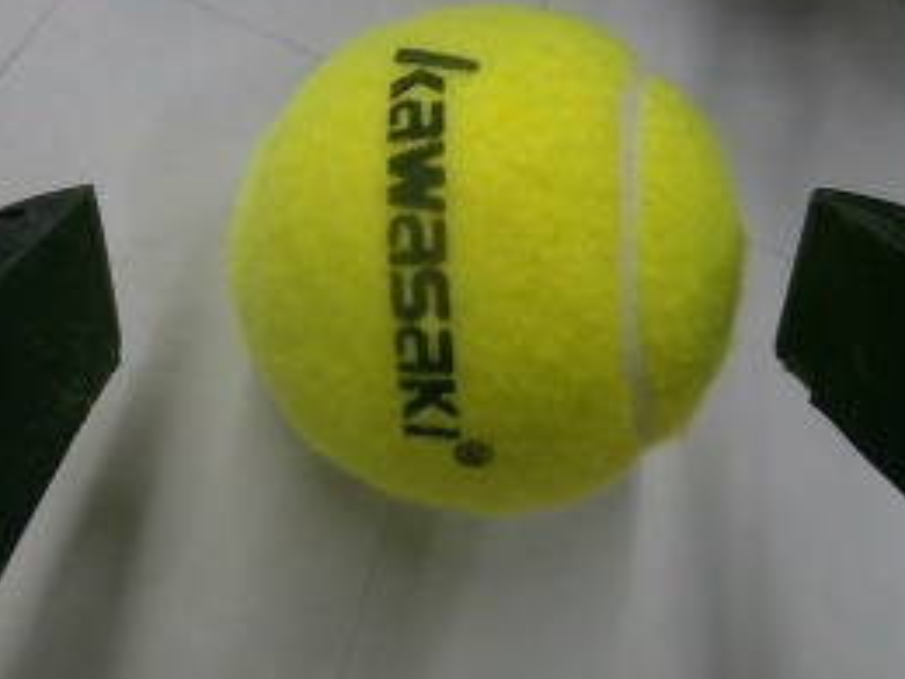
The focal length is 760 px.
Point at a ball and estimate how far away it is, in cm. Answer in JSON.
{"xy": [492, 255], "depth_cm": 7.5}
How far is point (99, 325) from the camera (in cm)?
9.0
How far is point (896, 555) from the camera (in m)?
0.142
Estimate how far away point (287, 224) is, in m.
0.082
